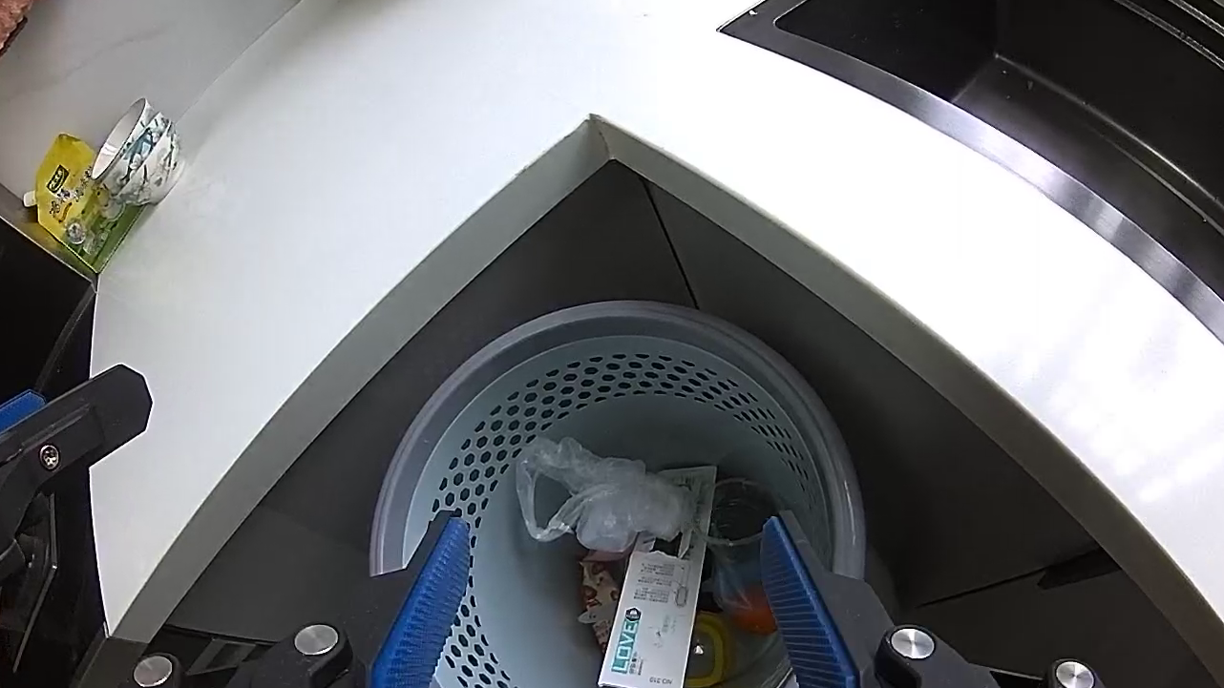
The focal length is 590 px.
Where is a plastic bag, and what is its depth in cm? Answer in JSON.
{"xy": [619, 499], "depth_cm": 39.5}
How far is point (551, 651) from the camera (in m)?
0.424
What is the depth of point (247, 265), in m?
0.364
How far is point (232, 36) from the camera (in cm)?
53.3
